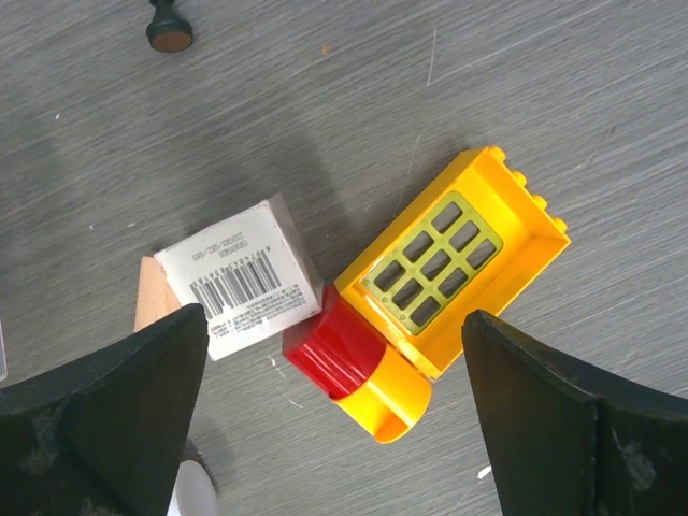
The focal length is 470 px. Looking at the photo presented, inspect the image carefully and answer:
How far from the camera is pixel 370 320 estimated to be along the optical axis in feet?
0.70

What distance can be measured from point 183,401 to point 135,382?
0.03m

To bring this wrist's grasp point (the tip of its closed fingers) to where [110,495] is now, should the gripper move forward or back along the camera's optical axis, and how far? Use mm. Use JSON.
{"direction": "back", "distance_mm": 62}

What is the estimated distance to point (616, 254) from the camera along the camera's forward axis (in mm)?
259

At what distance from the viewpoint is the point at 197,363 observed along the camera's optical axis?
139mm

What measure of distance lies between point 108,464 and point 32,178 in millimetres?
210

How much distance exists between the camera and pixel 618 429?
0.219ft

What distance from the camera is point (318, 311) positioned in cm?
21.0

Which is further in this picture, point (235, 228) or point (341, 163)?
point (341, 163)

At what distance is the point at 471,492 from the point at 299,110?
252 mm

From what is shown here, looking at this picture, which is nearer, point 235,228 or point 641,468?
point 641,468

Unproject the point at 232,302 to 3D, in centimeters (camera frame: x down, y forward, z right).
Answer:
(2.0, 20.9, -5.0)

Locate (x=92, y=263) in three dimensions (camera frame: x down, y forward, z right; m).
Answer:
(0.003, 0.251, -0.137)

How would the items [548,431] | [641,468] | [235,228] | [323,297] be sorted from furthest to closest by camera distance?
[323,297]
[235,228]
[548,431]
[641,468]

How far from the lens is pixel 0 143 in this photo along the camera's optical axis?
0.24m

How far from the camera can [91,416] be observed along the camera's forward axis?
8.1cm

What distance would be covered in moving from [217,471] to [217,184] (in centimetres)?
17.3

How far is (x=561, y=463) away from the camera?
0.08 meters

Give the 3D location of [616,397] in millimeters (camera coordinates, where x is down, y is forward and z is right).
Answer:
(23, 77, 45)

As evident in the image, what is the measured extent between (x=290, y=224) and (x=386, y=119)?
0.07m

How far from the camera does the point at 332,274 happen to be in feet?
0.84

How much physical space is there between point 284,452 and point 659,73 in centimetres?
29.4

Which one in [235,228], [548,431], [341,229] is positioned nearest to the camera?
[548,431]

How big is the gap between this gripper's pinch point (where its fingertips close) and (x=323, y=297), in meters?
0.08

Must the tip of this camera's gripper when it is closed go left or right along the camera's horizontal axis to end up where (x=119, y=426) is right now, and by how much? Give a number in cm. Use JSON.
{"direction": "left", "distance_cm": 4.1}

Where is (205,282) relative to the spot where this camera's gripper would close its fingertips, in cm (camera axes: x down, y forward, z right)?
(-0.9, 5.7, -5.8)
